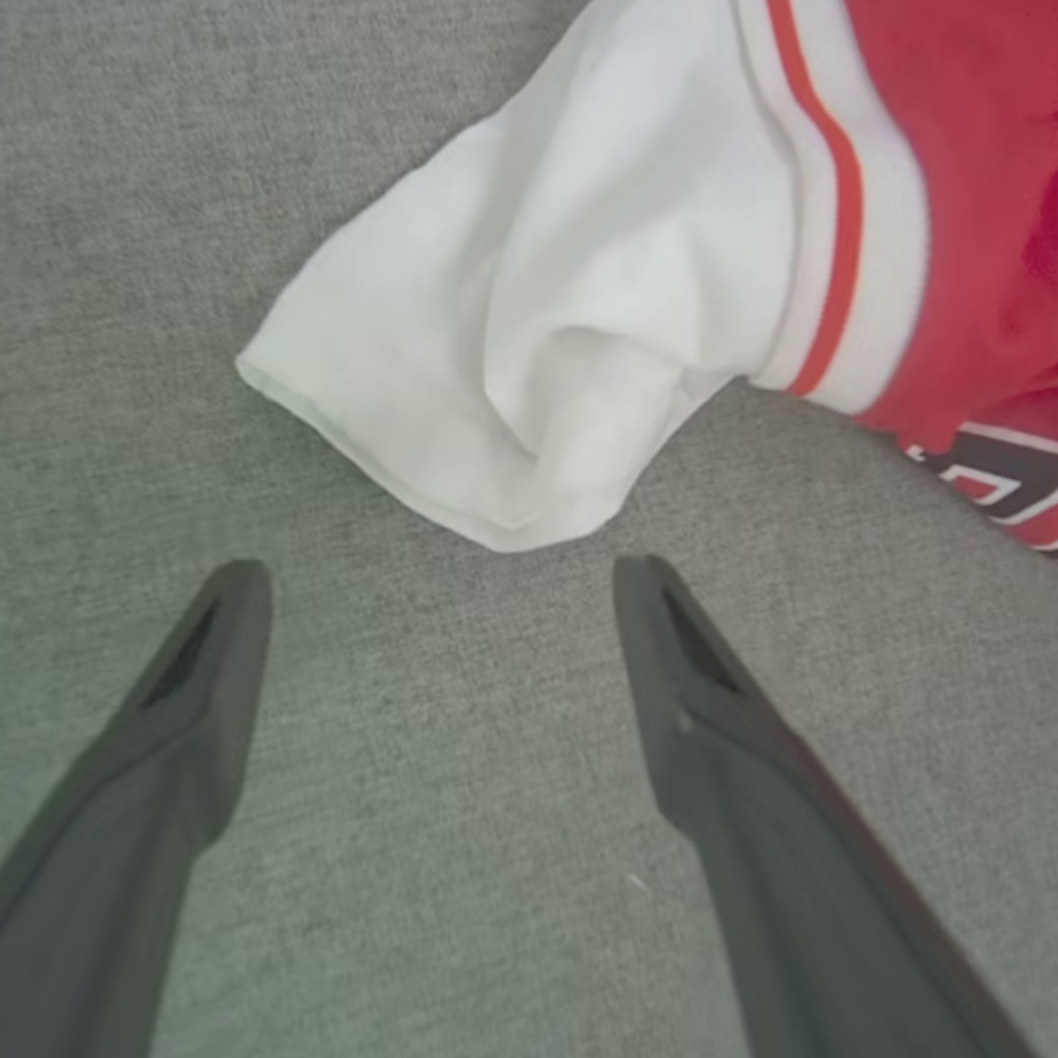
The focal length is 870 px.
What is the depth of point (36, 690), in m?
0.14
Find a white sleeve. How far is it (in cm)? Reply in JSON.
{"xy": [532, 308], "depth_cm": 13.8}
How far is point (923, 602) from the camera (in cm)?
18.4
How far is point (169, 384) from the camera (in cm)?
15.4
